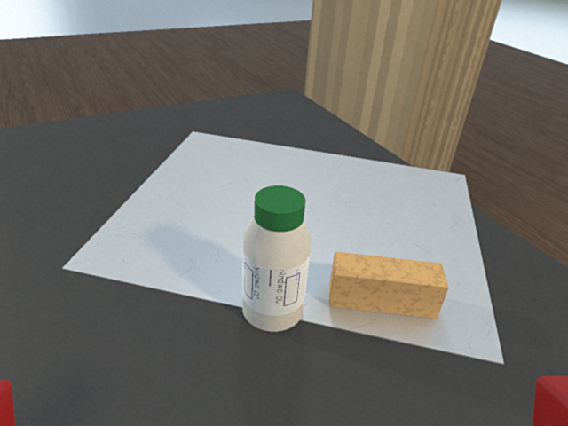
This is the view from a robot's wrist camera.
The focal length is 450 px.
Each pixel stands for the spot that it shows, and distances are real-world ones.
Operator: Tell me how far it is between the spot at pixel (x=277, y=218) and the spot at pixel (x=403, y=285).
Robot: 10.6cm
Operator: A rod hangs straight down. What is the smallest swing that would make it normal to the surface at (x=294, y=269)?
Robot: 89°
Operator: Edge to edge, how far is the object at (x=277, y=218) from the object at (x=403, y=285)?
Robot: 1.9cm
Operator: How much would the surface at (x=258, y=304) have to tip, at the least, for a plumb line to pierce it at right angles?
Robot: 90°
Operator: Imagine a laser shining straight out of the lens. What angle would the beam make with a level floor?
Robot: 35°
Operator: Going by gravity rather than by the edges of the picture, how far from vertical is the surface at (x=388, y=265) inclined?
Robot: 90°
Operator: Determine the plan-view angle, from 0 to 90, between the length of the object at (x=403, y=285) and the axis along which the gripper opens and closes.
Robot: 6°
